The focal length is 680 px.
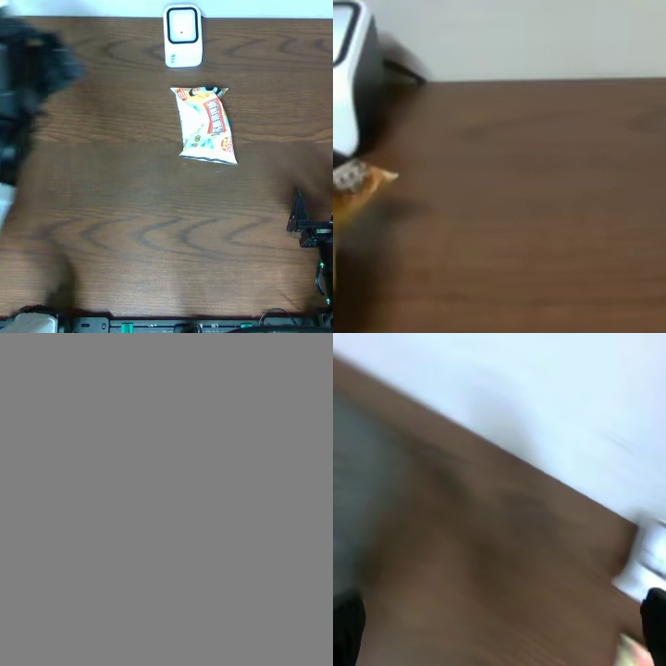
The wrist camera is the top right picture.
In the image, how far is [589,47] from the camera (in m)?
0.606

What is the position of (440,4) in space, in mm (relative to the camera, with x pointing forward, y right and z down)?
(611, -47, -140)

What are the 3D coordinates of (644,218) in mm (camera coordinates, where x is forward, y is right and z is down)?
(419, 92, 33)

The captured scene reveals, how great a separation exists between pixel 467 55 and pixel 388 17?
2.94 inches

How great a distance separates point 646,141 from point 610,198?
0.082 meters

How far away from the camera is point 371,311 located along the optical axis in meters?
0.381

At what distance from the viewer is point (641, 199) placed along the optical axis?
0.439 meters

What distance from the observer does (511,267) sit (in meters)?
0.396

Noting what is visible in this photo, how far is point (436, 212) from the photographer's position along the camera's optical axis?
45.8 cm

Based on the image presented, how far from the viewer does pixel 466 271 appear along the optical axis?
0.398 meters

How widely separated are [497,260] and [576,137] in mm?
155

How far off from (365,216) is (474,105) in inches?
6.62

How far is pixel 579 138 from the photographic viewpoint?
52.2 cm

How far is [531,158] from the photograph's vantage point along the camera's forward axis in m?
0.505

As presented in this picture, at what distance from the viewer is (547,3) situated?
593 mm

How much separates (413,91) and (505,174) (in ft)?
0.611

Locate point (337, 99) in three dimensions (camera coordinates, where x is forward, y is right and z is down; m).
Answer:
(0.506, -0.110, -0.047)

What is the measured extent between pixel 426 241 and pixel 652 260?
0.139 m
